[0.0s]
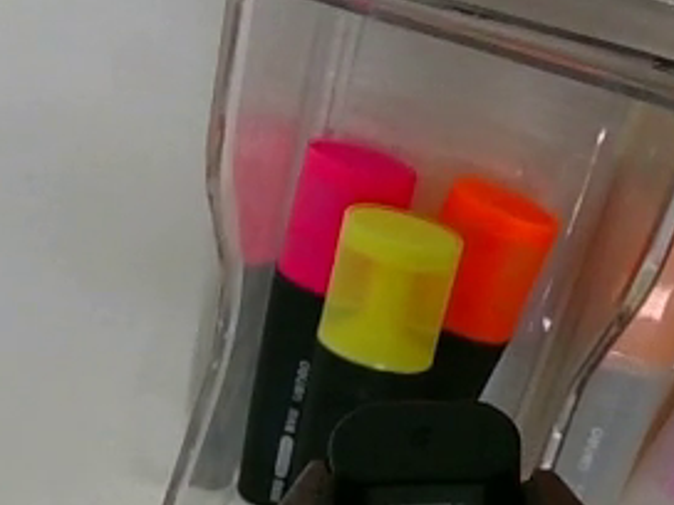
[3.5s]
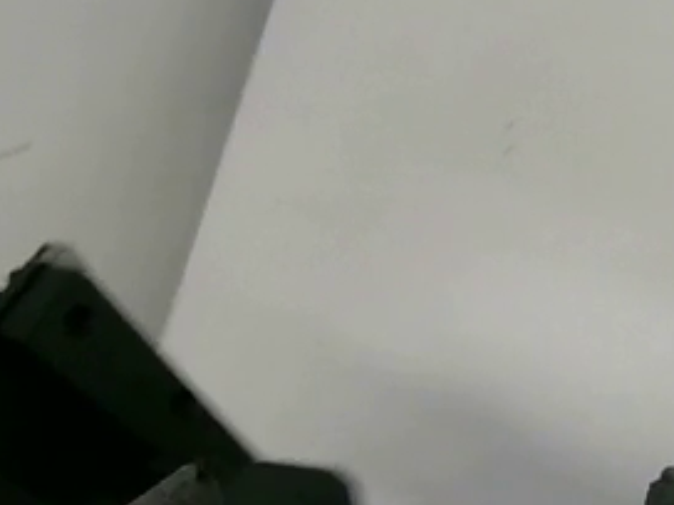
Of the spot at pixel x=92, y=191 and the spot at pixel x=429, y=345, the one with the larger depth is the spot at pixel x=92, y=191.
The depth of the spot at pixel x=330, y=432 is 70.7 cm.
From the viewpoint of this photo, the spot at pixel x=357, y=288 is 72.6 cm away.
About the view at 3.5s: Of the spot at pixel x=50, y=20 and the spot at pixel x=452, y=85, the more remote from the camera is the spot at pixel x=50, y=20.
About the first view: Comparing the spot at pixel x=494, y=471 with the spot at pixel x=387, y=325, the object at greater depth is the spot at pixel x=387, y=325.
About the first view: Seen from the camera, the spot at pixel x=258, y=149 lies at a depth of 23.9 cm.
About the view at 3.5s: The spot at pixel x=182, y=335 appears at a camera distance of 90.5 cm.
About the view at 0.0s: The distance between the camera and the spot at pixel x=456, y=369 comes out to 22.6 cm.
